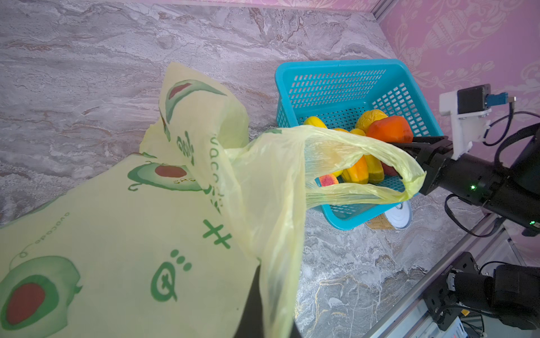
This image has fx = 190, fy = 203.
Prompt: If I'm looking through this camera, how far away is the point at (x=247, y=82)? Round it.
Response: ~41 centimeters

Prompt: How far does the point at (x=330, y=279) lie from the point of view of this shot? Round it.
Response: ~35 centimeters

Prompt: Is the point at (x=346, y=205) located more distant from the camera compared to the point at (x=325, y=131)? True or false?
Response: true

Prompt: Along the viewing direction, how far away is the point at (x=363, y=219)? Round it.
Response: ~28 centimeters

